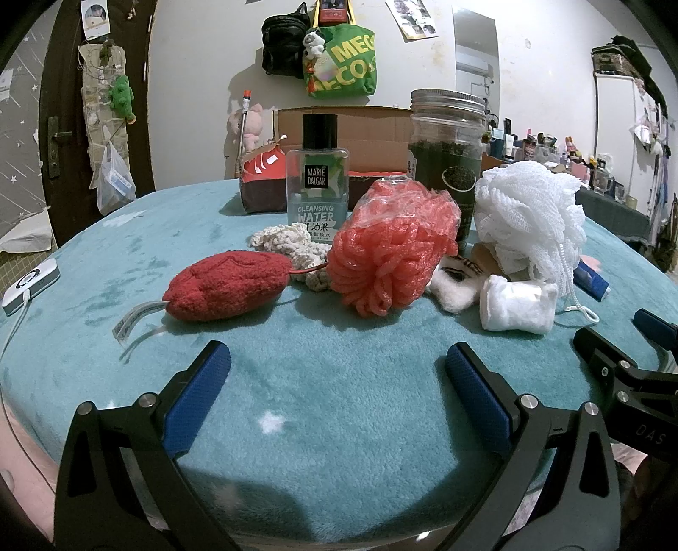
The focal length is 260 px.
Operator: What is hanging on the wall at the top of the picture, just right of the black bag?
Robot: It is a green tote bag with yellow lettering.
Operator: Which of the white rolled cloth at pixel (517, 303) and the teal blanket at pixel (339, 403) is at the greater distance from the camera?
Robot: The white rolled cloth
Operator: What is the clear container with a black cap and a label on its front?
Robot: A bottle of cleansing water
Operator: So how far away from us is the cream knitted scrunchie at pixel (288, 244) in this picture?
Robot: Roughly 6.2 inches
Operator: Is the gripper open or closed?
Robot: The gripper is open, with its two jaws well apart.
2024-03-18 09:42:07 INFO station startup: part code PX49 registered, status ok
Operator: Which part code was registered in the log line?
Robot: PX49
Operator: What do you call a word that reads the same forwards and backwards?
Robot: A word that reads the same in both directions is called a palindrome.
